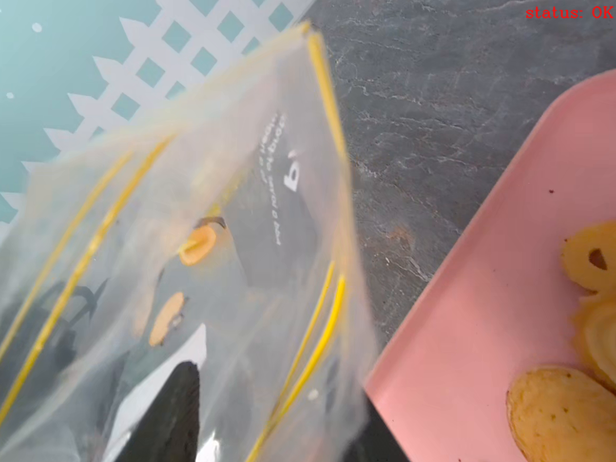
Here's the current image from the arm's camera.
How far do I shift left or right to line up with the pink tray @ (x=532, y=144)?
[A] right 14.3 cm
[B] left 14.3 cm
[A]
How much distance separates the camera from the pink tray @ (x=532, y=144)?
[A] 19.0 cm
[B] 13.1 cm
[A]
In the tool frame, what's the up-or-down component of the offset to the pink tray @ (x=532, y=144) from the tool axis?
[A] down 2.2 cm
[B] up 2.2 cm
[B]
